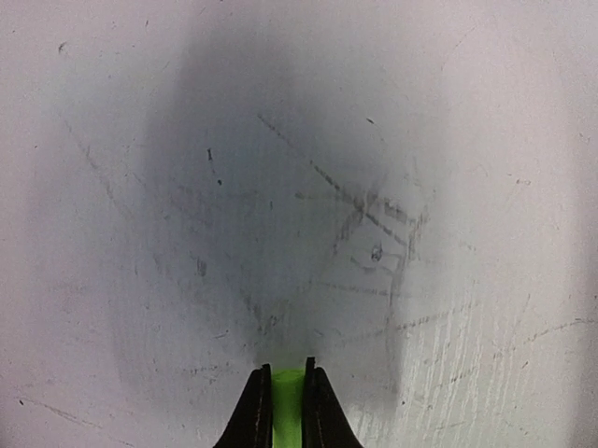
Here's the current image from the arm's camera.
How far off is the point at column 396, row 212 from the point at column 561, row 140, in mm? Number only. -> 84
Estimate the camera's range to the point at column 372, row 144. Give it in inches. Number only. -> 3.9
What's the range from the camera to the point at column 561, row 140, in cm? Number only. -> 9.7
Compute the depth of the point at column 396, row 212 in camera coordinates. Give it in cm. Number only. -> 9.9
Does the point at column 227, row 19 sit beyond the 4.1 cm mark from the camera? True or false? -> True.
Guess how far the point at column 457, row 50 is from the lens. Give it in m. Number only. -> 0.098
